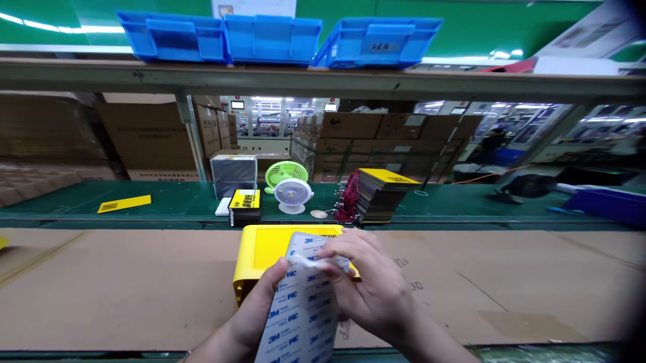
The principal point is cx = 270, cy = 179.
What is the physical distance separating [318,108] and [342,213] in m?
3.40

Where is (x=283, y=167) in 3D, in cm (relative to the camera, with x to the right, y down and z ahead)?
(6.6, -8.3, 80.8)

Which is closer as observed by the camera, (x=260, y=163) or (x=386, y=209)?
(x=386, y=209)

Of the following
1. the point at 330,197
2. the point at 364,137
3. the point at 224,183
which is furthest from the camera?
the point at 364,137

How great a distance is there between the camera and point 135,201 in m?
0.79

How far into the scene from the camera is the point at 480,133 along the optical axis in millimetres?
5297

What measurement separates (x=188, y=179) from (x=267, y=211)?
75.3 centimetres

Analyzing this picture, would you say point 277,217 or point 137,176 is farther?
point 137,176

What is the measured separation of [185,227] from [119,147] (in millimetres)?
931

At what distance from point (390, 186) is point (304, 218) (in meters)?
0.34

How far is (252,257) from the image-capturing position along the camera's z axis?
28.2 centimetres

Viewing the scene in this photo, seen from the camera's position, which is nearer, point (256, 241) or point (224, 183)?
point (256, 241)

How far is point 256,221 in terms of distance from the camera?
1.909 ft

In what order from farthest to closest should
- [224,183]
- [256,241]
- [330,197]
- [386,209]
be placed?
[330,197], [224,183], [386,209], [256,241]

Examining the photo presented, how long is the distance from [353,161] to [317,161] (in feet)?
0.78

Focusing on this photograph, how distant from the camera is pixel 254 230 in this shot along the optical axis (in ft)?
1.13

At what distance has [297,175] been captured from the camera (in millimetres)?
813

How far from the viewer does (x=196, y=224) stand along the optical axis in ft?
2.03

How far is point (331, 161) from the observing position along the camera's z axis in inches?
41.78

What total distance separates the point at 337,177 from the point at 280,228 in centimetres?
93.5

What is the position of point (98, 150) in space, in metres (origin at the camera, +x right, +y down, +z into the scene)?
(-1.078, -0.245, 0.993)

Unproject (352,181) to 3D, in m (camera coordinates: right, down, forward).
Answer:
(0.328, 0.006, 0.641)

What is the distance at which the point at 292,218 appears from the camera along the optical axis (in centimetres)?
65.1
